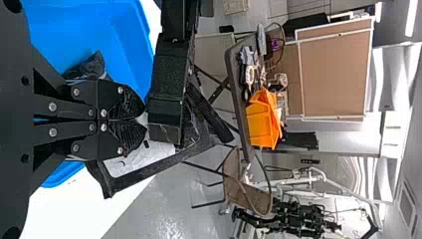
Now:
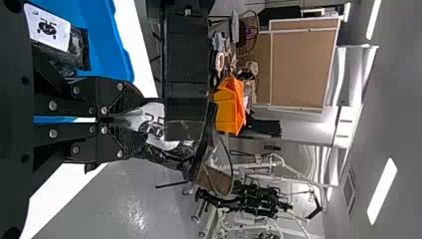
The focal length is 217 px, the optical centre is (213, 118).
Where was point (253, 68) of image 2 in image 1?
[282, 79]
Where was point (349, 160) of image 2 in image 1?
[403, 172]
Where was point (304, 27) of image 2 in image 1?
[333, 32]
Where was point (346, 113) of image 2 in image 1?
[392, 118]
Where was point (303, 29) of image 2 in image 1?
[332, 34]
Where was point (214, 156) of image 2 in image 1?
[249, 173]
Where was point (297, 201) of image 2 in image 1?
[344, 220]
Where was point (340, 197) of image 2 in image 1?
[398, 215]
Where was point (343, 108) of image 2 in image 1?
[388, 113]
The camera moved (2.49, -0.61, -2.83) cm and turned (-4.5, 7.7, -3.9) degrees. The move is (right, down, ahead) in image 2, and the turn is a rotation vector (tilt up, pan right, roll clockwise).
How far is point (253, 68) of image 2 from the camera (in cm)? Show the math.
In image 1: (282, 79)
Lens distortion: small
Without the rotation = (282, 79) rotated by (4.5, -7.7, 3.9) degrees = (255, 66)
Shift in x = 255 - 253 = 2 px, too small to triangulate
Estimated depth ~ 303.3 cm
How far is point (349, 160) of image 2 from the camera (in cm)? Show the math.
In image 1: (403, 172)
Lens distortion: small
Without the rotation = (403, 172) rotated by (4.5, -7.7, 3.9) degrees = (351, 160)
Shift in x = 351 - 349 = 2 px, too small to triangulate
Estimated depth ~ 454.9 cm
